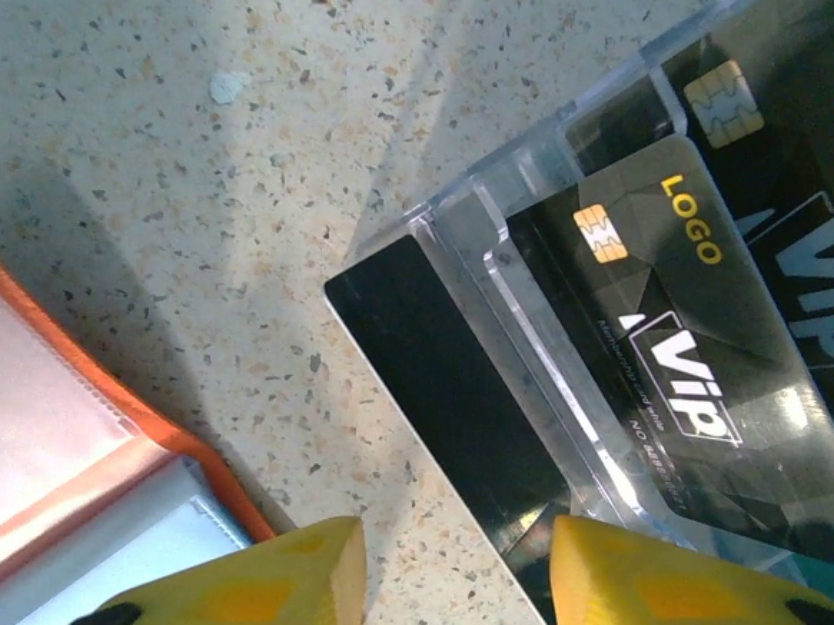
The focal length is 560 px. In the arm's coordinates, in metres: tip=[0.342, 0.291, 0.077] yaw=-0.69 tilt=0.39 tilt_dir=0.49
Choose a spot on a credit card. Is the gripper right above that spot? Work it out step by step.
Credit card: pixel (640, 262)
Spot straight below the gripper: (421, 437)
Gap right in the picture ≈ 0.034 m
Gap up in the picture ≈ 0.046 m
Picture right, in the arm's axes = (cos(yaw), sin(yaw)) = (cos(-0.69), sin(-0.69)) = (0.771, -0.637)
Picture up, in the arm's axes = (-sin(yaw), cos(yaw)) = (0.637, 0.771)
Move = gap right · picture right + gap up · picture up = 0.034 · (0.771, -0.637) + 0.046 · (0.637, 0.771) = (0.056, 0.014) m
Goal = tip + move = (0.342, 0.291) + (0.056, 0.014) = (0.398, 0.305) m
Length of the move = √(0.056² + 0.014²) = 0.058 m
Lined up (within 0.02 m)? 0.058 ≥ 0.02, so no
